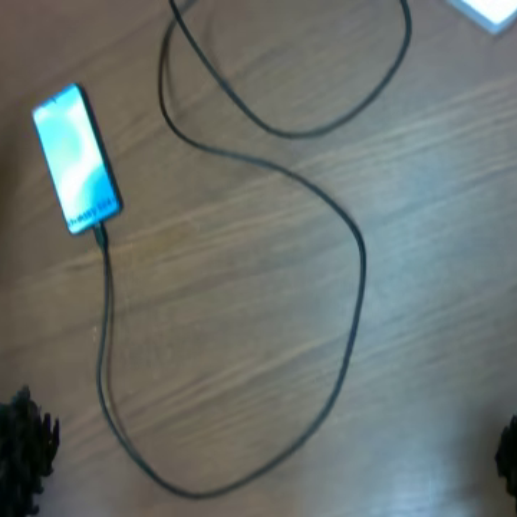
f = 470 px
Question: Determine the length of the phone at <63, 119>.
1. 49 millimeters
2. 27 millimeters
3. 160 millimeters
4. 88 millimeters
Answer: 3

